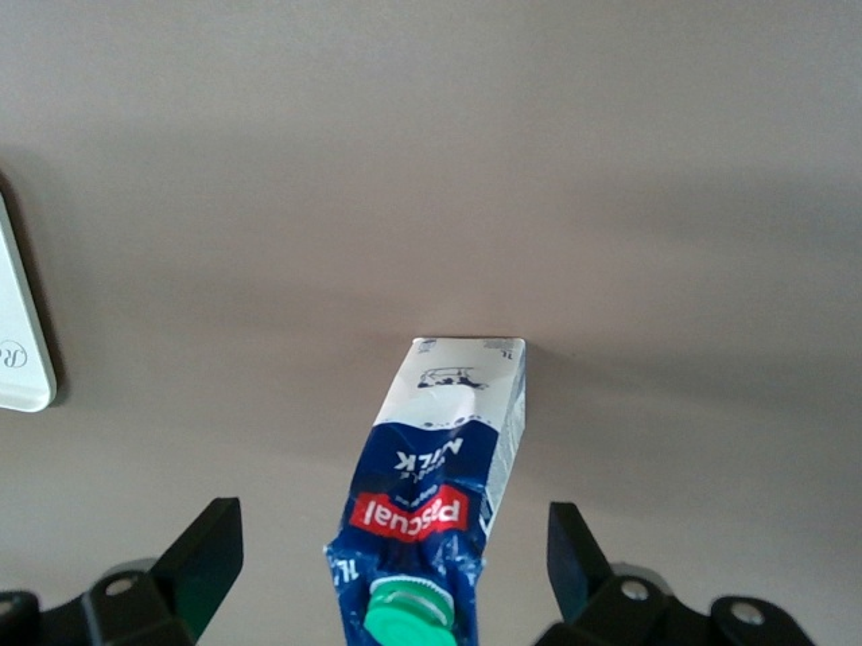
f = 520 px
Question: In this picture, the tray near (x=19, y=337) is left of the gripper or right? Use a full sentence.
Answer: For alignment with the tray near (x=19, y=337), the direction of travel is left.

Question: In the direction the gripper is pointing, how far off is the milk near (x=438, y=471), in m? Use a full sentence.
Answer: Looking down the gripper's axis, the fingertips are behind the milk near (x=438, y=471) by 0.052 meters.

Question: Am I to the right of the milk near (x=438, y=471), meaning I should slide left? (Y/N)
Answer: N

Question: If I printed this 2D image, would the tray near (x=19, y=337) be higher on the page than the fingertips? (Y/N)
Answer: Y.

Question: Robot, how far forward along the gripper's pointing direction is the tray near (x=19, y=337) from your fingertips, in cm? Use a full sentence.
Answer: The forward offset of the tray near (x=19, y=337) from the gripper's fingertips along the gripper's pointing direction is 27.8 centimeters.

